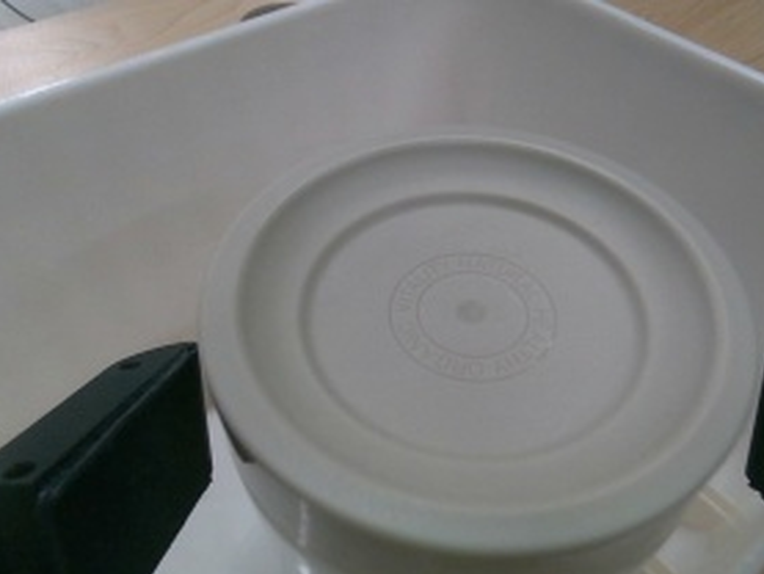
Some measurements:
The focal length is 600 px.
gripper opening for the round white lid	7.3 cm.
